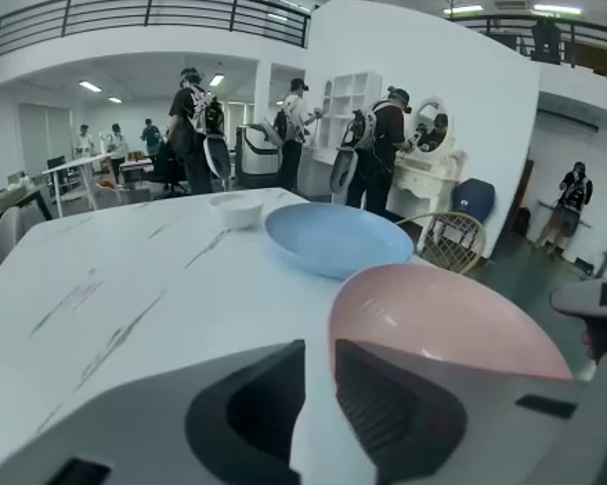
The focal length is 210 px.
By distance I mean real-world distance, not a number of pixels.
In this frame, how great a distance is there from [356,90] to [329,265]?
3.11 m

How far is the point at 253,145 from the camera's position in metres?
3.18

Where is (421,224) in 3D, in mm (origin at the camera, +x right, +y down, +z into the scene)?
(1404, -214, 2289)

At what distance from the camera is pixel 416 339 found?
14.1 cm

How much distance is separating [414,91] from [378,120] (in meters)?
0.98

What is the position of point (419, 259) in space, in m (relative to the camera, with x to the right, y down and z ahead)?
(0.201, 0.029, 0.333)

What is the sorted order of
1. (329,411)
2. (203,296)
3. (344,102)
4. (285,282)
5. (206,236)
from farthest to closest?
(344,102) → (206,236) → (285,282) → (203,296) → (329,411)

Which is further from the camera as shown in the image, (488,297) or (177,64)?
(177,64)

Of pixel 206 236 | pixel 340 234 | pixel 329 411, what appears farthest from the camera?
pixel 340 234

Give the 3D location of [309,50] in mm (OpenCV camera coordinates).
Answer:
(66, -3857, 3311)

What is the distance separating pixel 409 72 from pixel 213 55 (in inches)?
129.32

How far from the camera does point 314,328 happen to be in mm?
199

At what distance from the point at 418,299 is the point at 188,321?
0.21 meters

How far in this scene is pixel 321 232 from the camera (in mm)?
391

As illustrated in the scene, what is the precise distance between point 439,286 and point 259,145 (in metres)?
3.55

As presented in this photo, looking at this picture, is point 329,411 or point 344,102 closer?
point 329,411

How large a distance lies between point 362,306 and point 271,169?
366.5 centimetres

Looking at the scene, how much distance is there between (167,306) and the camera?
197 mm

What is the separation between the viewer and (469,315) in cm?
13.9

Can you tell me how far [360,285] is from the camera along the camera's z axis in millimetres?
147

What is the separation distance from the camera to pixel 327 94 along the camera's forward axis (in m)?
2.90

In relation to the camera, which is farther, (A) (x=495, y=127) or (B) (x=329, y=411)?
(A) (x=495, y=127)

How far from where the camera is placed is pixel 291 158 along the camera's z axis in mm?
2896
